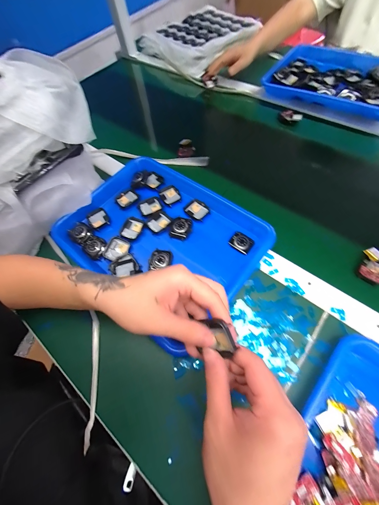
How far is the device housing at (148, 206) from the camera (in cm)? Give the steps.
Endpoints: (140, 210), (159, 202)
Physical size ≈ 4.3 cm
Apparent size = sqrt((159 - 140)^2 + (210 - 202)^2) = 21 px
Focal length ≈ 200 px
Depth = focal length * physical size / apparent size = 200 * 4.3 / 21 = 41.0 cm
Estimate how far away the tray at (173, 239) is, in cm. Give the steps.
Endpoints: (91, 195), (246, 281)
Physical size ≈ 31.1 cm
Apparent size = sqrt((246 - 91)^2 + (281 - 195)^2) = 177 px
Depth = focal length * physical size / apparent size = 200 * 31.1 / 177 = 35.1 cm
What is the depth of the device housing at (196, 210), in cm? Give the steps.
Endpoints: (188, 203), (203, 218)
Physical size ≈ 4.0 cm
Apparent size = sqrt((203 - 188)^2 + (218 - 203)^2) = 21 px
Depth = focal length * physical size / apparent size = 200 * 4.0 / 21 = 38.1 cm
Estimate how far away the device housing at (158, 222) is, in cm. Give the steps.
Endpoints: (150, 230), (166, 214)
Physical size ≈ 4.2 cm
Apparent size = sqrt((166 - 150)^2 + (230 - 214)^2) = 23 px
Depth = focal length * physical size / apparent size = 200 * 4.2 / 23 = 36.5 cm
